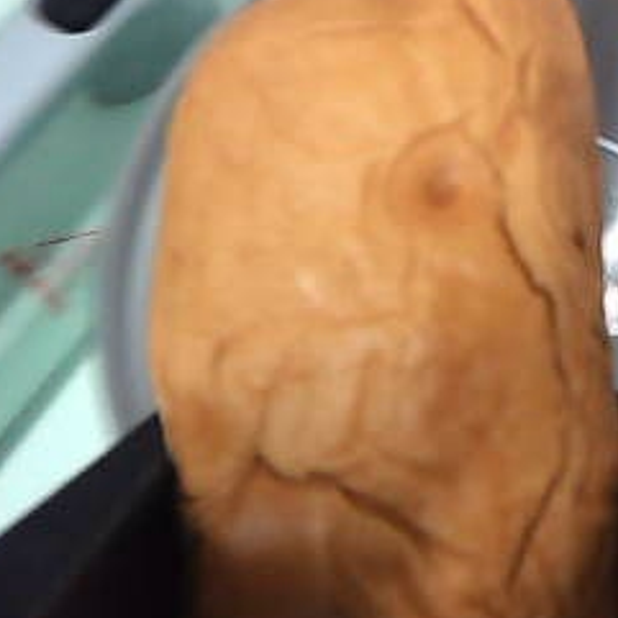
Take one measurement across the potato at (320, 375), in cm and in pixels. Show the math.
Physical size ≈ 4.4 cm
Endpoints: (154, 390), (609, 351)
Size in pixels = √((609 − 154)² + (390 − 351)²) = 457 px
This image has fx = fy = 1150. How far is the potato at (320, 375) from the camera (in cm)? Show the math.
Depth = focal length × physical size ÷ size in pixels = 1150 × 4.4 ÷ 457 = 11.1 cm
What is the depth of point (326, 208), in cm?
10.7
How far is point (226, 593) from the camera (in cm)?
10.5
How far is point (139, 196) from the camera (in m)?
0.217
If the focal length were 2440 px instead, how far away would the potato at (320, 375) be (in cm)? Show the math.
Depth = focal length × physical size ÷ size in pixels = 2440 × 4.4 ÷ 457 = 23.5 cm
